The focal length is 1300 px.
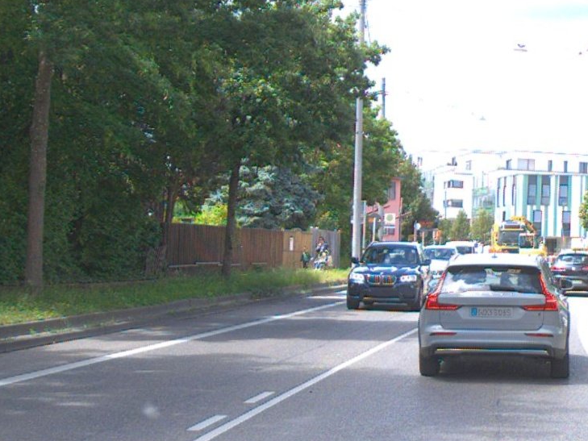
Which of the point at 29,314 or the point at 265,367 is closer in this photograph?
the point at 265,367

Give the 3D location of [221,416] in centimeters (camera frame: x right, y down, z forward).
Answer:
(-66, 172, 1211)

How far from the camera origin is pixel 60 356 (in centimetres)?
1842

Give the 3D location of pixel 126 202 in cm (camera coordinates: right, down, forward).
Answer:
(-461, -45, 3699)

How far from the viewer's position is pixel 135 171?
122ft

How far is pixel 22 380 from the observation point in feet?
50.1

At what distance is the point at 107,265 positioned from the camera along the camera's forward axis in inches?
1437

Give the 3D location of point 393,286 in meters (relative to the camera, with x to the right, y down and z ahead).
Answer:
(2.49, 1.57, 32.57)

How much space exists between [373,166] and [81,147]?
34102 mm

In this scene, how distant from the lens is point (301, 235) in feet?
183

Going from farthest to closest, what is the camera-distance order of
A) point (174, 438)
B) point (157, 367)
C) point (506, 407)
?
1. point (157, 367)
2. point (506, 407)
3. point (174, 438)

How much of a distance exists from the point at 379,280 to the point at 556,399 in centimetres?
1910

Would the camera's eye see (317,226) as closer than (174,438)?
No

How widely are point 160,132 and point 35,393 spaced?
23054 millimetres

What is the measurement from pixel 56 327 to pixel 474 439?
1233 cm

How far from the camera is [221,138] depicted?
3636 cm

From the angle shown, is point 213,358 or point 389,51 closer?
point 213,358

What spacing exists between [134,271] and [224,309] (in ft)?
28.3

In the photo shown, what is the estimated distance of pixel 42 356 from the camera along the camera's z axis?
720 inches

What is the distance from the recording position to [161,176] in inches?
1469

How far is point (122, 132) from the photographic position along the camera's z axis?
3027 centimetres

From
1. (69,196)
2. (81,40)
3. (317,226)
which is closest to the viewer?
(81,40)

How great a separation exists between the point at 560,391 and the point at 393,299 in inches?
715
